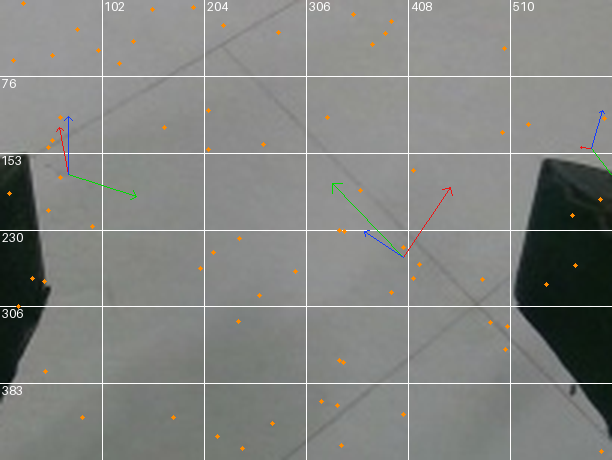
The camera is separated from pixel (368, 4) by one hundred eighty-one millimetres.
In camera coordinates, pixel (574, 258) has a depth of ninety-five millimetres.
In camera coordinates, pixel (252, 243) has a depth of one hundred forty-six millimetres.
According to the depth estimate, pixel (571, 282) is ninety-six millimetres from the camera.
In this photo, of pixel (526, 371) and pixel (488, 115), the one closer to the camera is pixel (526, 371).
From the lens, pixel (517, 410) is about one hundred thirty-two millimetres away.
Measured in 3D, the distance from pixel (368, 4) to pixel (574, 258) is one hundred ten millimetres.
